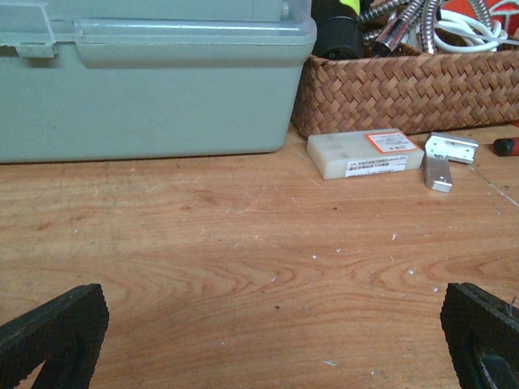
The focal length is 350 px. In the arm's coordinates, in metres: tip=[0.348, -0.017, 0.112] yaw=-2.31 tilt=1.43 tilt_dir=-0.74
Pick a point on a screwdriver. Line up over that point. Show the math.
Screwdriver: pixel (518, 146)
Going straight down, the gripper lands: below the picture
Gap right in the picture ≈ 0.247 m
Gap up in the picture ≈ 0.248 m
Picture right, in the arm's axes = (cos(yaw), sin(yaw)) = (cos(-2.31), sin(-2.31)) = (-0.674, -0.739)
Picture up, in the arm's axes = (-sin(yaw), cos(yaw)) = (0.739, -0.674)
Move = gap right · picture right + gap up · picture up = 0.247 · (-0.674, -0.739) + 0.248 · (0.739, -0.674) = (0.017, -0.350) m
Goal = tip + move = (0.348, -0.017) + (0.017, -0.350) = (0.365, -0.367) m
Distance to move = √(0.017² + (-0.350)²) = 0.350 m
Lined up before moving (within 0.02 m)? 0.350 ≥ 0.02, so no
